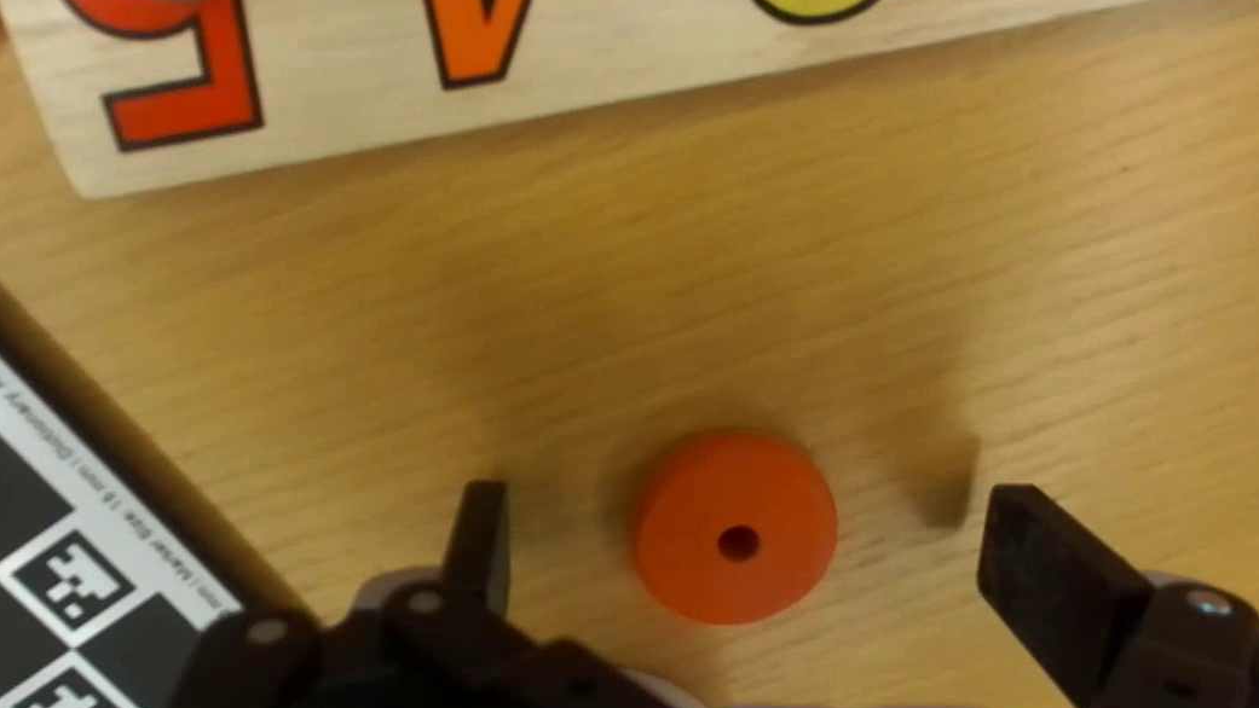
Which way should the wrist camera pan, left or right, to bring the checkered board at pixel x=11, y=599 to the middle of the image? left
From the viewpoint of someone looking out from the camera, is the checkered board at pixel x=11, y=599 on their right or left? left
